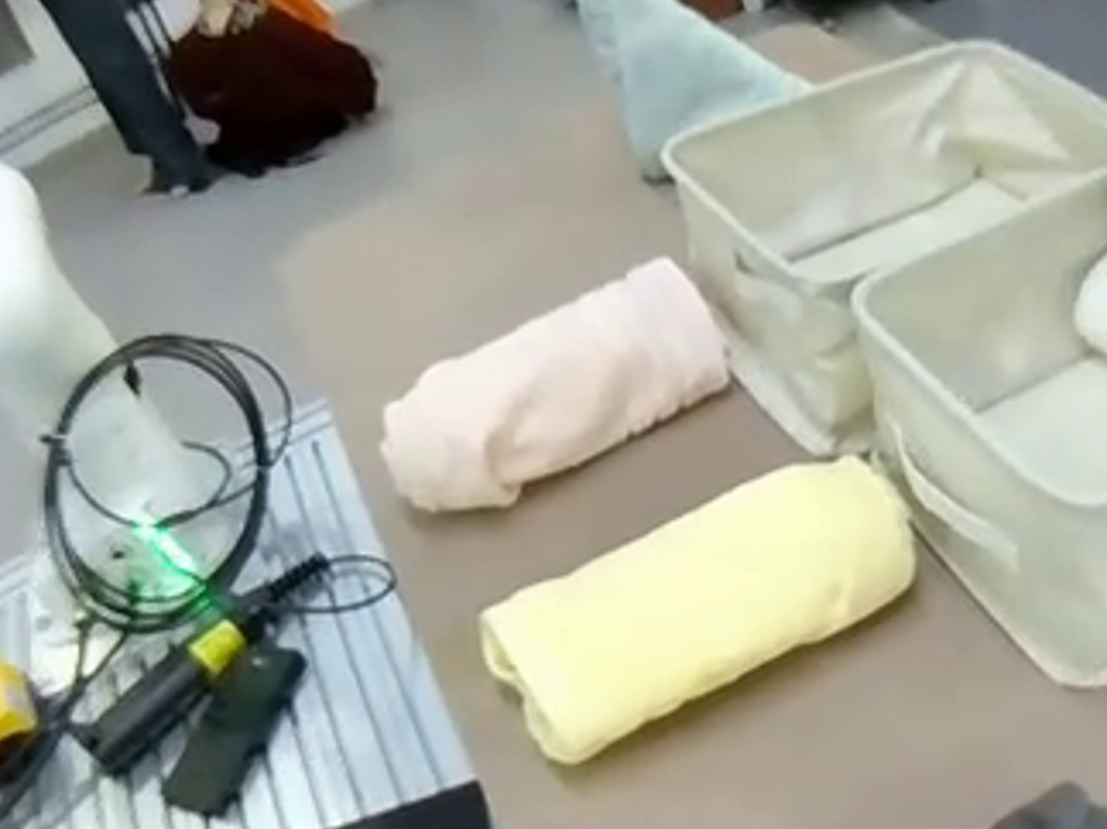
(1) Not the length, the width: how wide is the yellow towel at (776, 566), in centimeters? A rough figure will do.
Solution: I'd say 9 cm.
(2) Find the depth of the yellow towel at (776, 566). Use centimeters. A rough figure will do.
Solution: It's 63 cm away.
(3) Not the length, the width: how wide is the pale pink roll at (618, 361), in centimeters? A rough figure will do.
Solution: It's about 9 cm across.
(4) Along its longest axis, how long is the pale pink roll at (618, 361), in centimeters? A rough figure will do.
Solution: Approximately 23 cm.
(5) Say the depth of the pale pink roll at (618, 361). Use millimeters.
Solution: The pale pink roll at (618, 361) sits about 785 mm away.
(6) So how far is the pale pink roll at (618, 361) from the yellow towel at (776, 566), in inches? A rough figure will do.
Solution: They're about 8 in apart.
